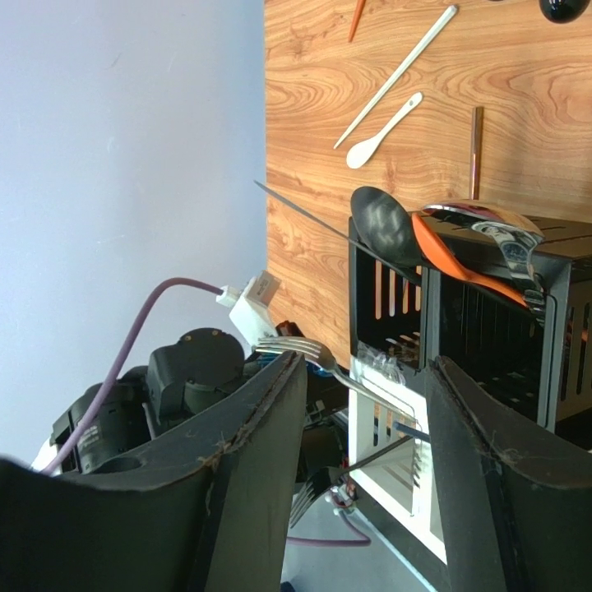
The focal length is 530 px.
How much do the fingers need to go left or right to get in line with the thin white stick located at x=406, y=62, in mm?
39mm right
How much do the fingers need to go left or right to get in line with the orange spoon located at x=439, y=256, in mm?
38mm right
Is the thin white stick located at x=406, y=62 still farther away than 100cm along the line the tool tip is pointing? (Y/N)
N
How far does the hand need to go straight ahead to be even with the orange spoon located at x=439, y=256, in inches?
4.1in
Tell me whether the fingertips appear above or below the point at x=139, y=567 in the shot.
above
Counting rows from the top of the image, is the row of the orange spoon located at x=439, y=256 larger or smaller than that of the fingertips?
smaller
